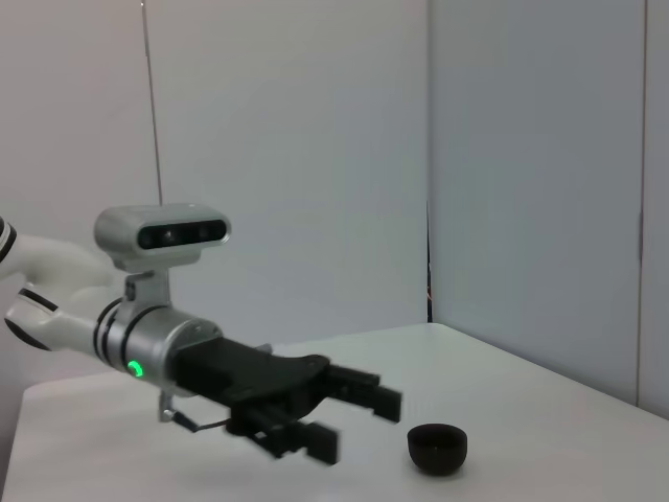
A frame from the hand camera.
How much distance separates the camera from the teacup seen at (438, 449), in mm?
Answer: 510 mm
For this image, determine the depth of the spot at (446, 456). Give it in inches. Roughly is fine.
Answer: 20 in
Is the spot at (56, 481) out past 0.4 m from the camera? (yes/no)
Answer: yes
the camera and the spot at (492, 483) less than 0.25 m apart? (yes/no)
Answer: no
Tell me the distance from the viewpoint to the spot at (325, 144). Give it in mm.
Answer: 898 mm
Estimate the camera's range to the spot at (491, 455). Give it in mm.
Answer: 565 mm
